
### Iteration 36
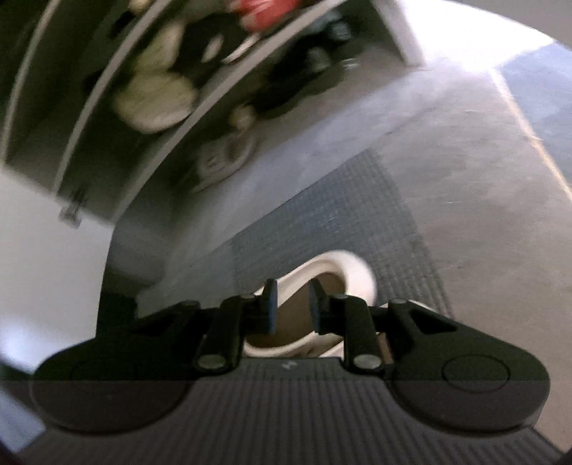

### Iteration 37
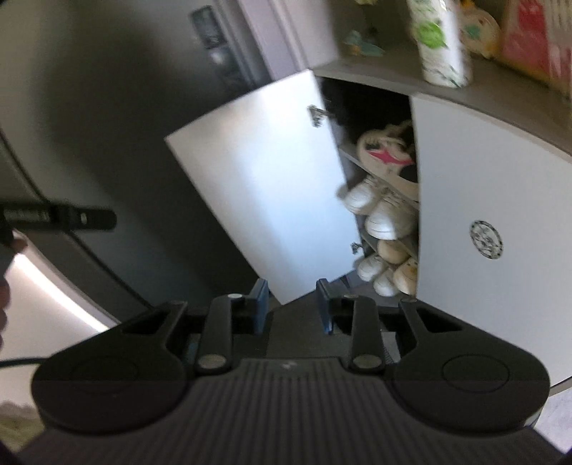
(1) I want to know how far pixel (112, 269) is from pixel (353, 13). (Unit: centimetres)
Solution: 117.7
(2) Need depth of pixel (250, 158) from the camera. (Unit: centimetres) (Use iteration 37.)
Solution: 62.1
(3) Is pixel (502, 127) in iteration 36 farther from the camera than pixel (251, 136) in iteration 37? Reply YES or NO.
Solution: NO
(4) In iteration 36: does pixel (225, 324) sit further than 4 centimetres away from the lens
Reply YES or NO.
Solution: YES
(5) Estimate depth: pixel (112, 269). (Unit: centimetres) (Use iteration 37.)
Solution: 87.0
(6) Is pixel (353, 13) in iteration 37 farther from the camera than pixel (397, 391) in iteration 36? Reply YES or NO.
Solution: YES
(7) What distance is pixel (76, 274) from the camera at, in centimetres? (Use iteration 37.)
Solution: 71.2
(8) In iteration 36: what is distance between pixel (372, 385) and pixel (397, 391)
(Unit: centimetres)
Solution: 0.6
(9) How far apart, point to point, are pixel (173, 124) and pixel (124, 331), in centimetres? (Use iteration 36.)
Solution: 42.5
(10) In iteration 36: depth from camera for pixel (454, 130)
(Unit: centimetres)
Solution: 35.1
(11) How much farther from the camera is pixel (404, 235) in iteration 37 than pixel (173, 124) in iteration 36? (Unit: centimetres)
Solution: 20.4
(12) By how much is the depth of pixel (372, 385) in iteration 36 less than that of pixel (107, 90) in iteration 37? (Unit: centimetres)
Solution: 50.4
